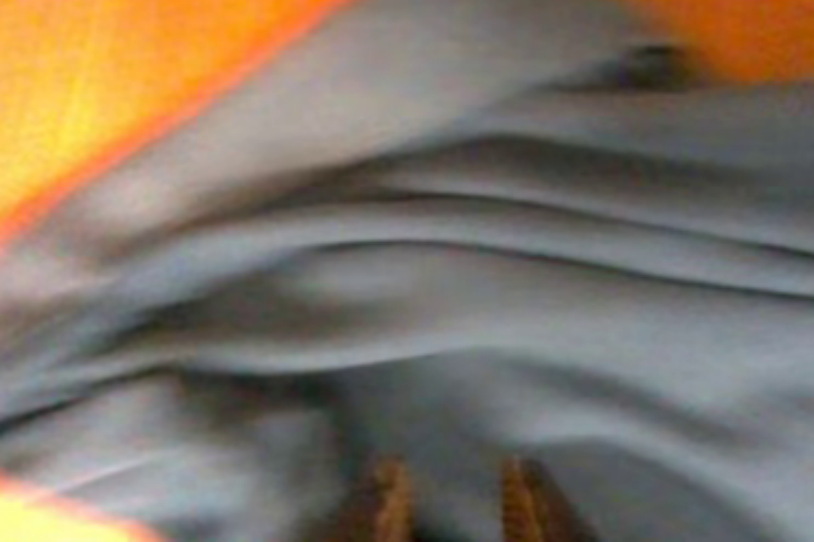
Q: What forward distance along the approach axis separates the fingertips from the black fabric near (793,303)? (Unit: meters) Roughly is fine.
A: I'd say 0.08 m.
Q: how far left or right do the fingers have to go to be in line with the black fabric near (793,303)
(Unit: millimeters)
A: Probably 78 mm right.
